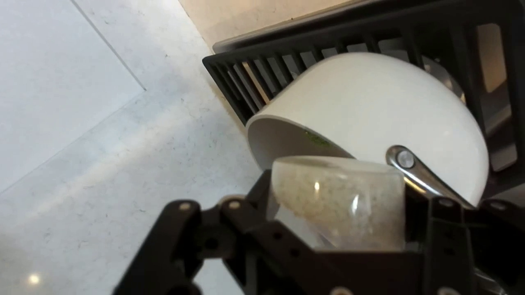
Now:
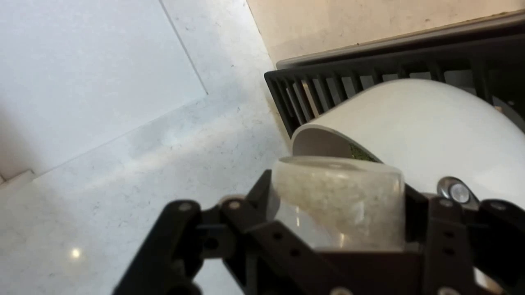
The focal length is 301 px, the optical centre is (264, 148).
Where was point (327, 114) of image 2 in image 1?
[277, 99]
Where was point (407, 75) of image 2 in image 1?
[345, 48]
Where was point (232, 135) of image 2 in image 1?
[181, 128]
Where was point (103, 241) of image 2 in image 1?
[64, 267]
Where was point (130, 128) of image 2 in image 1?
[66, 142]
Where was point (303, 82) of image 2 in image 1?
[244, 63]
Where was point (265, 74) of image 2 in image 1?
[204, 60]
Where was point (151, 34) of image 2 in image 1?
[66, 34]
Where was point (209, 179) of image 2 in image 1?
[166, 178]
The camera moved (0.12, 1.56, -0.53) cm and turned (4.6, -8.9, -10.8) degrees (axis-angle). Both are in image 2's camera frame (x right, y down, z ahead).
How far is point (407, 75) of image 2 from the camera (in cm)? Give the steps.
Same point in image 1: (345, 48)
Lens distortion: small
With the camera's turn undone = (345, 48) rotated by (-4.6, 8.9, 10.8) degrees = (411, 91)
Shift in y = 91 - 75 = 16 px
Pixels from centre = 91 - 148 = -57 px
Depth = (focal length · move down - pixels from centre · move ahead) / shift = (301 · 1.56 - (-57) · (-0.53)) / 16 = (469.56 - 30.21) / 16 = 439.35 / 16 = 27.5 cm
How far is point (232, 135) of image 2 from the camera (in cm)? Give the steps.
Same point in image 1: (181, 128)
Lens distortion: small
With the camera's turn undone = (181, 128) rotated by (-4.6, 8.9, 10.8) degrees = (232, 142)
Shift in y = 142 - 135 = 7 px, too small to triangulate
Estimated depth ≈ 66.0 cm
